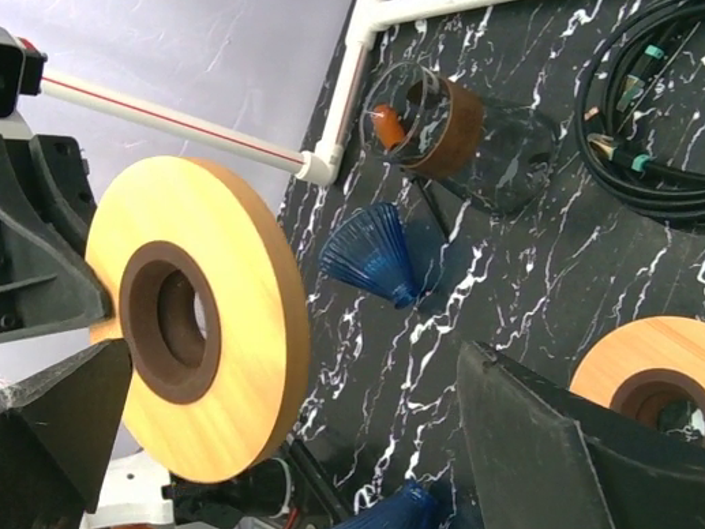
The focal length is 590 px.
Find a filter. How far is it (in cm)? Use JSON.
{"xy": [364, 259], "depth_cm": 54.8}
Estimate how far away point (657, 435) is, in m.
0.086
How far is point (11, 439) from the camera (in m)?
0.092
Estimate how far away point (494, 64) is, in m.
0.525
